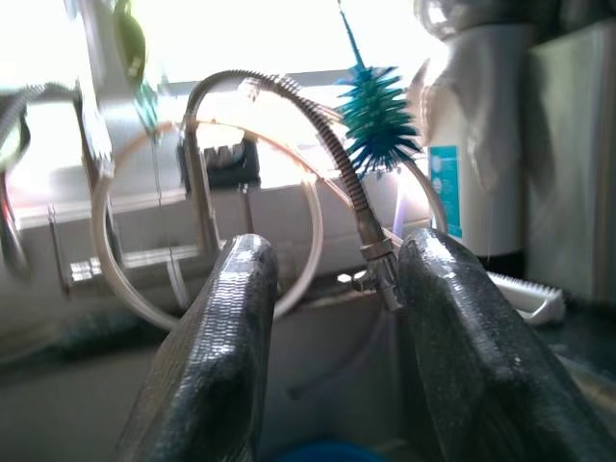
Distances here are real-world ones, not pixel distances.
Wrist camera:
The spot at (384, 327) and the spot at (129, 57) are 39 cm apart.
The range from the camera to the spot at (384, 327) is 46 cm.
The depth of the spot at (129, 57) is 33 cm.
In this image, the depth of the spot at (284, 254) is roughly 45 cm.
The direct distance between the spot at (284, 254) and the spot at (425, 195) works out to 18 cm.
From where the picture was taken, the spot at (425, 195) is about 34 cm away.
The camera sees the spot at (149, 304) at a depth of 38 cm.
